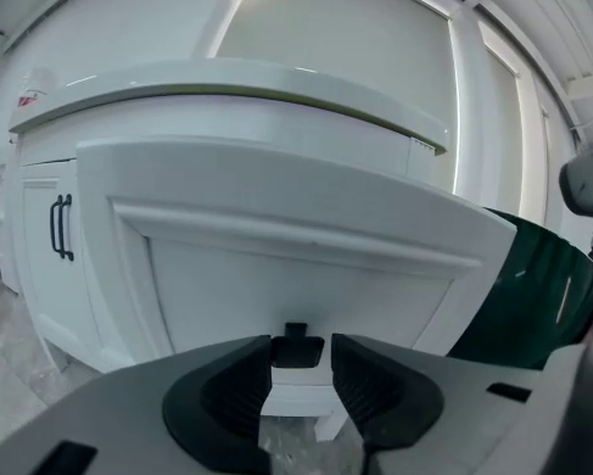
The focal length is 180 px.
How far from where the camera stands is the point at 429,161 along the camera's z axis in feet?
0.789

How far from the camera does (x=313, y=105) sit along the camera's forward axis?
8.57 inches

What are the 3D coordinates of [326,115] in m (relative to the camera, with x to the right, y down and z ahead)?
(0.039, -0.164, 0.221)

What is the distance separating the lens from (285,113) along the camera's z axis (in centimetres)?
21.7

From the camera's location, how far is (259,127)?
0.218 metres

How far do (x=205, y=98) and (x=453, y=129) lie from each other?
140.4 cm

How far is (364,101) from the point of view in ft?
0.696

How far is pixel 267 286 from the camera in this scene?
0.325ft

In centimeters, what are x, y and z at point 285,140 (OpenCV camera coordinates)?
(-1.5, -12.5, 22.3)

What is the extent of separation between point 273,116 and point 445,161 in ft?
3.922

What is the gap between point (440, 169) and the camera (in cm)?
90.0

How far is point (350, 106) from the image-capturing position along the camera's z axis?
21.2 cm

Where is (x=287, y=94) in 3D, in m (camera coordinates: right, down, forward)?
(-0.012, -0.184, 0.205)

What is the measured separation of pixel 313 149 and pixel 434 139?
0.198m

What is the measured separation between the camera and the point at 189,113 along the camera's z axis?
20.6 cm
